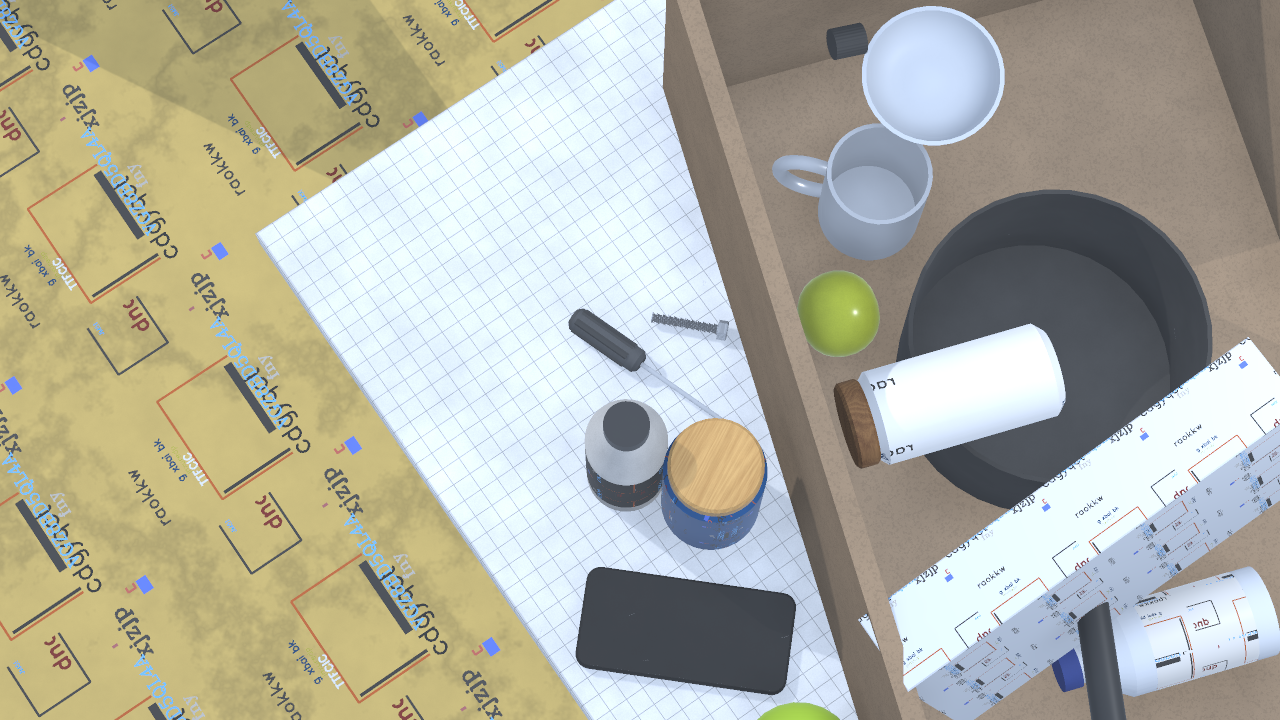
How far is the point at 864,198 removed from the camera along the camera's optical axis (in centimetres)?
190.2

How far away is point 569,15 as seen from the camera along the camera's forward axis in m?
2.945

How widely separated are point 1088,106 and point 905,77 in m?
0.165

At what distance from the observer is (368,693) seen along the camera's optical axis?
9.071 ft

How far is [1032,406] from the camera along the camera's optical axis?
1700 mm

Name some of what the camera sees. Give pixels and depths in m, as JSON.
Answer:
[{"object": "bolt", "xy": [694, 325], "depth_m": 1.876}, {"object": "bottle", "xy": [625, 454], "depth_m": 1.727}]

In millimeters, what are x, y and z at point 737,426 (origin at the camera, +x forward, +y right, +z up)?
(1737, 63, -43)

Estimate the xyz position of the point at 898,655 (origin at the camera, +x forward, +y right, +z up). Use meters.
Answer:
(1.610, 0.155, -0.177)

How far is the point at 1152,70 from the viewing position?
1931 mm

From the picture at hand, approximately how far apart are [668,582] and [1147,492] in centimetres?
37.8

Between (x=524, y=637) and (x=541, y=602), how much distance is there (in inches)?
37.42

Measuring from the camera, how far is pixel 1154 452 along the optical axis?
5.233 ft

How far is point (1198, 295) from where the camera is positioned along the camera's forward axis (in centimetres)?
177.4

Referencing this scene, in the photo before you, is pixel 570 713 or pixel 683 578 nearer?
pixel 683 578

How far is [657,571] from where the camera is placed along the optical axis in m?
1.844

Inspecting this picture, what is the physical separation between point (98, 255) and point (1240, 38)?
56.05 inches

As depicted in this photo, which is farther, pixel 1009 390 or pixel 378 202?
pixel 378 202

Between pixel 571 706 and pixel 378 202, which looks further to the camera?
pixel 571 706
